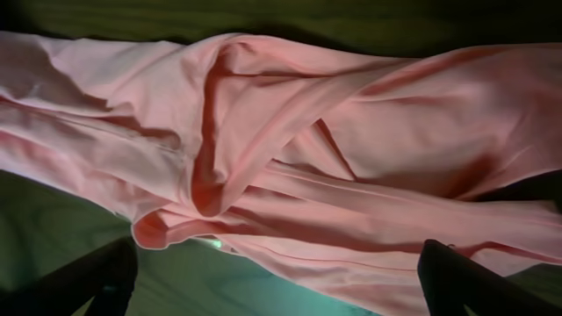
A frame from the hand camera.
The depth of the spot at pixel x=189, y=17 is 9.8 in.
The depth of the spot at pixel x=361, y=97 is 7.6 in.
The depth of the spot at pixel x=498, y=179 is 6.5 in.
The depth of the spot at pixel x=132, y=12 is 10.7 in.
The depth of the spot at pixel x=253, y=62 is 8.9 in.
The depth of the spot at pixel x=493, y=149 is 6.6 in.
